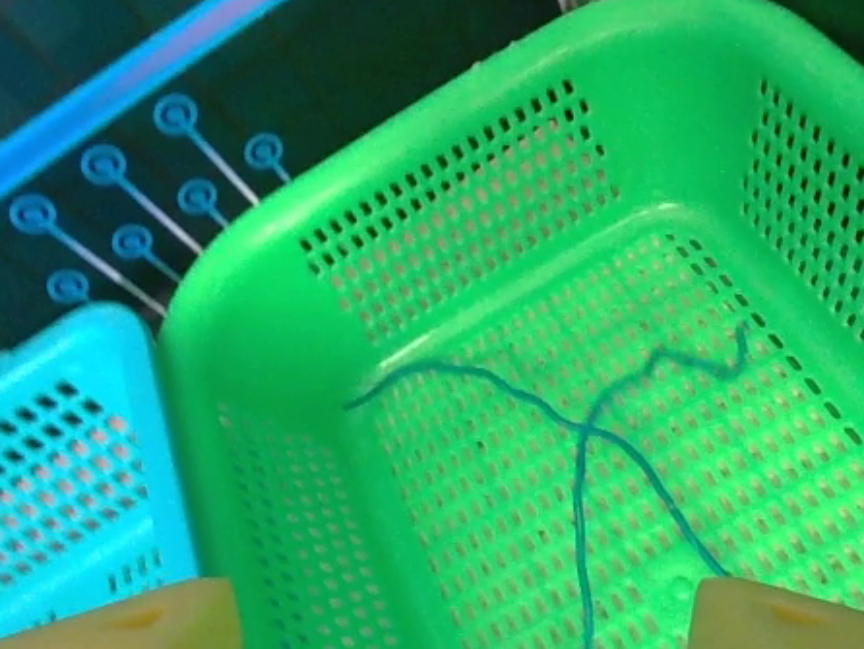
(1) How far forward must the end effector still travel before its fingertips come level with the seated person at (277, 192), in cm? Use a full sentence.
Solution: This photo doesn't show any seated person.
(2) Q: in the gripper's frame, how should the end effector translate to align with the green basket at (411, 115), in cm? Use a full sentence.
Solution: Pointing the fingers straight at the green basket at (411, 115) calls for a shift of 1.8cm to the left and 1.8cm up.
